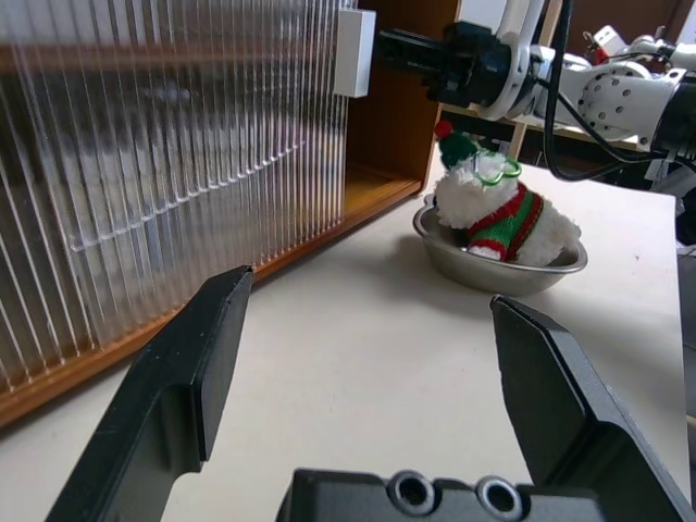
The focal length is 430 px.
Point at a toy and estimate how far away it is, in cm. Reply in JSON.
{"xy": [487, 203], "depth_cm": 34.5}
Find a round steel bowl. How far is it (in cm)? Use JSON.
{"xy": [494, 271], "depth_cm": 33.7}
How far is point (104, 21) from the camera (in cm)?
18.0
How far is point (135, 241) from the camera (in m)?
0.229
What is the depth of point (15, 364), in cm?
19.9
